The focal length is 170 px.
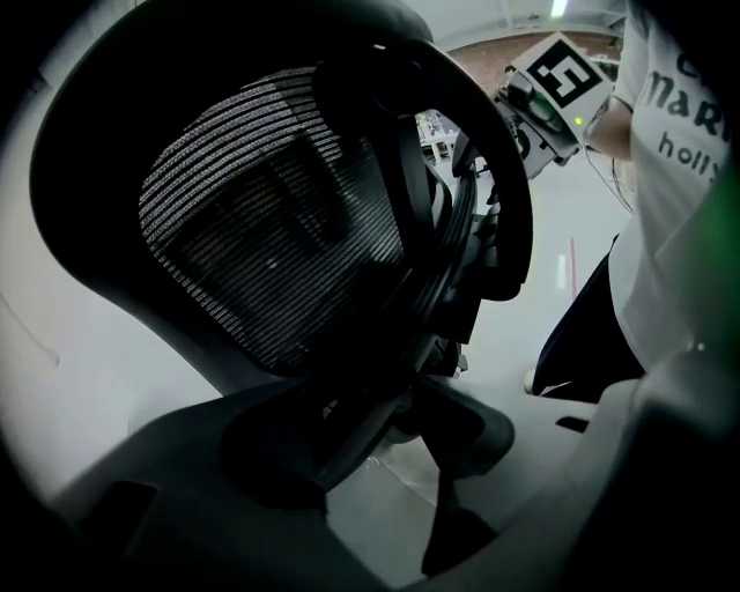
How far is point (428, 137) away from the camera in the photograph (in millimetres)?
1914

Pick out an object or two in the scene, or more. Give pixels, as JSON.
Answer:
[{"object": "backrest", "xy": [278, 243]}]
